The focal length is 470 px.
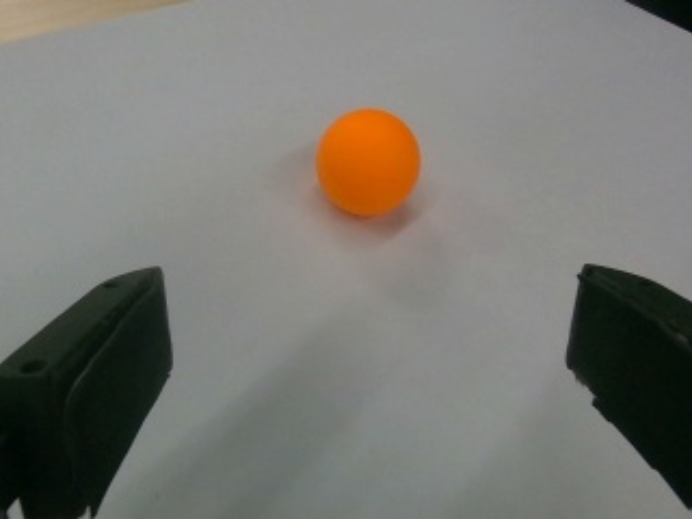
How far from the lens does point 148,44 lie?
0.24 metres

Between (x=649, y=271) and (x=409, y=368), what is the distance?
0.12m

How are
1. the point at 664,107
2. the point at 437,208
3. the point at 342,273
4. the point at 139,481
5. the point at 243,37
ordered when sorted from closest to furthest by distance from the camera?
the point at 139,481, the point at 342,273, the point at 437,208, the point at 243,37, the point at 664,107

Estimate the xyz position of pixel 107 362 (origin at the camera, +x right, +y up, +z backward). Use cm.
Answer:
(-3.7, -1.6, -7.0)

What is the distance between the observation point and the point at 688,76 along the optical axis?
308 millimetres

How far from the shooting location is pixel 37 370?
62mm

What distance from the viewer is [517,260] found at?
0.19m

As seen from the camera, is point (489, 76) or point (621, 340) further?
point (489, 76)

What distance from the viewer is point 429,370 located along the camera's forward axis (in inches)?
6.11

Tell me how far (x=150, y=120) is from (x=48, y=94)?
0.161 feet

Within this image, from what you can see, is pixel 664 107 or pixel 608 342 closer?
pixel 608 342

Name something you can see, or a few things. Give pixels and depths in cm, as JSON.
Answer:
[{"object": "ball", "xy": [368, 163], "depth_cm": 16.7}]

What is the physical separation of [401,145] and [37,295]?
0.436 ft

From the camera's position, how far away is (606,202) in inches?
8.67

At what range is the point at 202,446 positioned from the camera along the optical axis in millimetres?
130

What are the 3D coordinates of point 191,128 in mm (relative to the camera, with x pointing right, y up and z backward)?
(-69, 59, -207)

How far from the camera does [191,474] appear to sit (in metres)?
0.12
